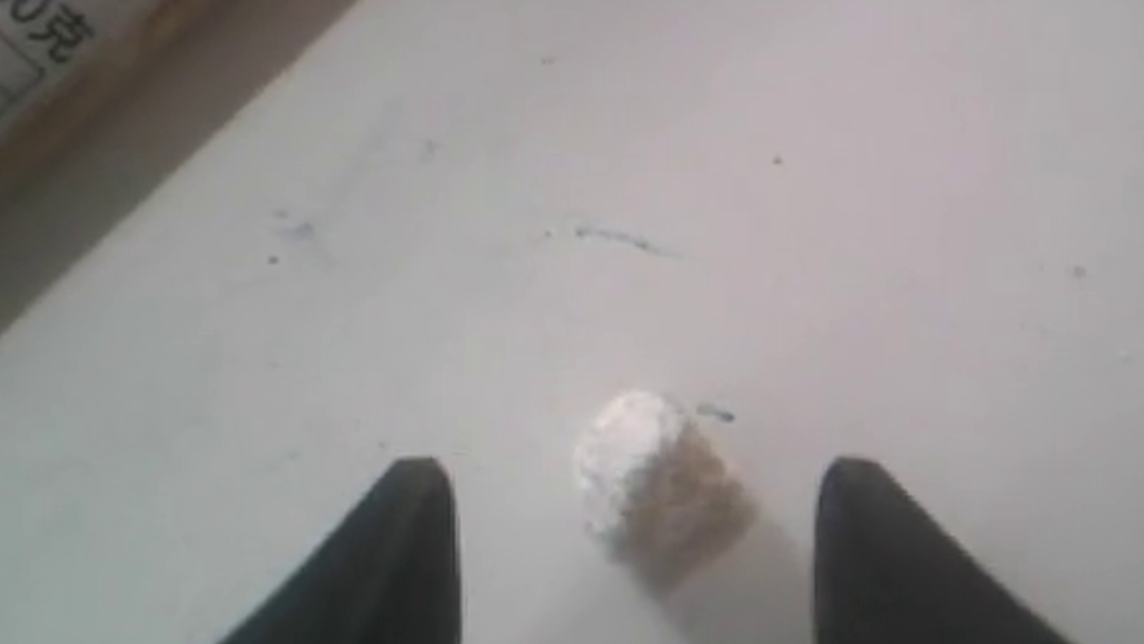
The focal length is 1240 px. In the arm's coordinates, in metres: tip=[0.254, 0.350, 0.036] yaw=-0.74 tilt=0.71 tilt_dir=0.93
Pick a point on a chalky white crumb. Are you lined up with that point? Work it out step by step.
Chalky white crumb: at (662, 479)
Going straight down, the gripper lands at: (649, 609)
Gap right in the picture ≈ 0.002 m
Gap up in the picture ≈ 0.014 m
Picture right, in the arm's axes = (cos(yaw), sin(yaw)) = (cos(-0.74), sin(-0.74)) = (0.738, -0.674)
Picture up, in the arm's axes = (-sin(yaw), cos(yaw)) = (0.674, 0.738)
Move = gap right × picture right + gap up × picture up = 0.002 × (0.738, -0.674) + 0.014 × (0.674, 0.738) = (0.011, 0.009) m
Goal = tip + move = (0.254, 0.350) + (0.011, 0.009) = (0.265, 0.359) m
Length of the move = √(0.011² + 0.009²) = 0.014 m
Lined up (within 0.02 m)? 0.014 < 0.02, so yes
